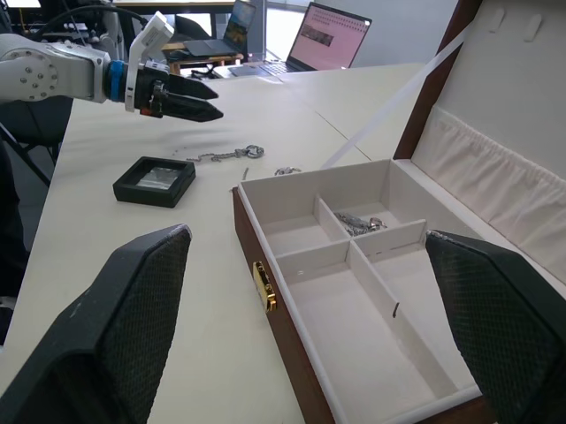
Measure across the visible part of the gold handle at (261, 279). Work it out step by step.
True span ≈ 3.7 cm
Edges: (256, 261), (272, 310)
Span in the image = √((272 - 256)² + (310 - 261)²) = 52 px
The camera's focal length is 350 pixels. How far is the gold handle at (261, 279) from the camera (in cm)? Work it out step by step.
Distance = focal length · true span / span in the image = 350 · 3.7 / 52 = 24.9 cm
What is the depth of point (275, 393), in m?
0.223
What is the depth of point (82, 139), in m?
0.487
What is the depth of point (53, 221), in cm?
35.2
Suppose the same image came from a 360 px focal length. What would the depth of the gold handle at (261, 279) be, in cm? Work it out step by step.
Distance = focal length · true span / span in the image = 360 · 3.7 / 52 = 25.6 cm
